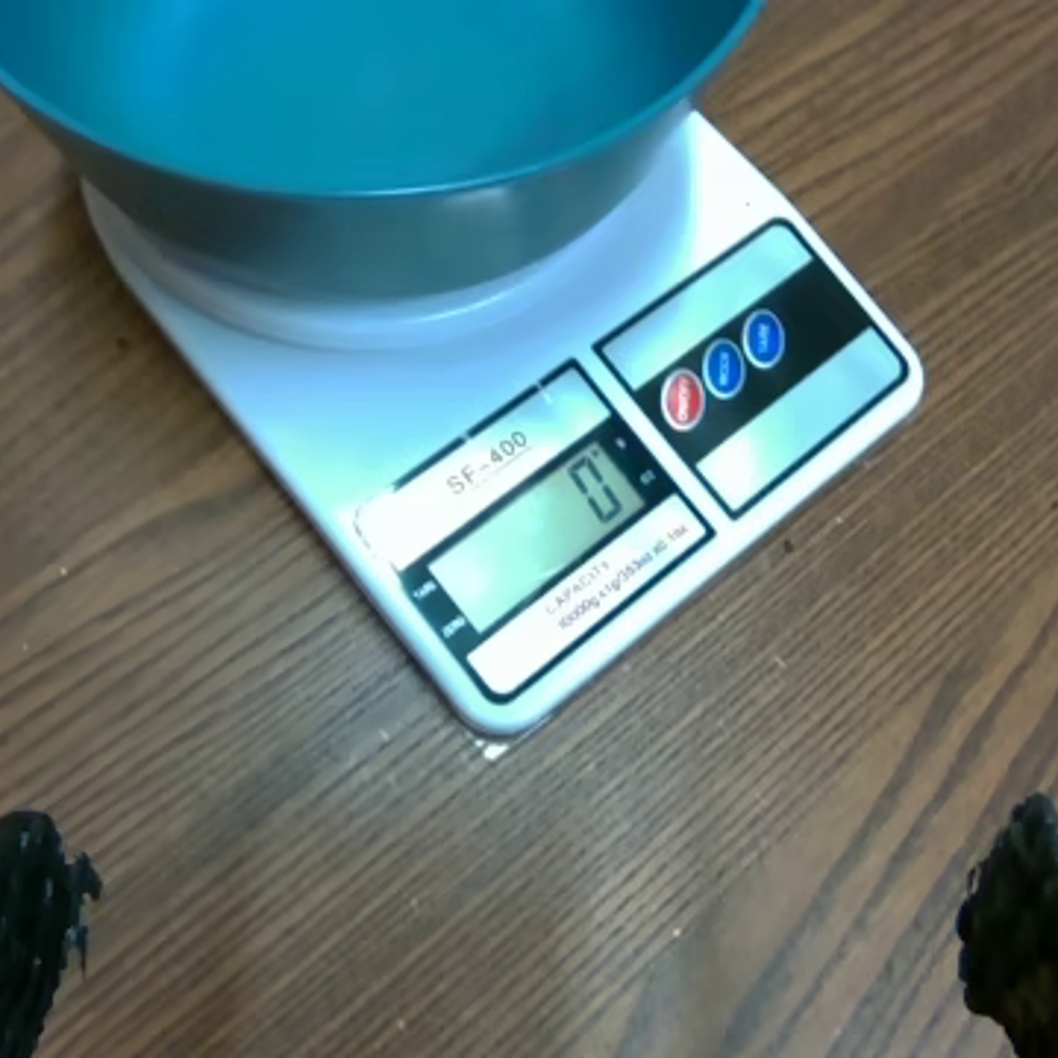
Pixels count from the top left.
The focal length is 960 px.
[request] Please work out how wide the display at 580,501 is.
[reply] 20mm
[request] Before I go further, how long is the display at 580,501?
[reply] 51mm
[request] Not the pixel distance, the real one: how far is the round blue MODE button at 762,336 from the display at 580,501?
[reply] 66mm
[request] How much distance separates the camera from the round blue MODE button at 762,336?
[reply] 245mm
